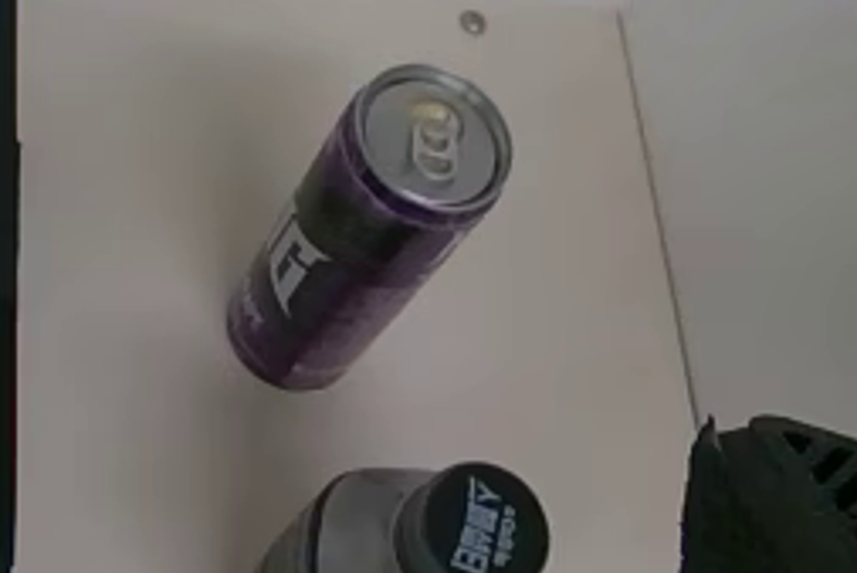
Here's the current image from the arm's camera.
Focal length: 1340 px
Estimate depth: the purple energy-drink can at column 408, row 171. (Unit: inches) 16.5 in
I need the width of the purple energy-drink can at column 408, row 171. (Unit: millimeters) 51 mm
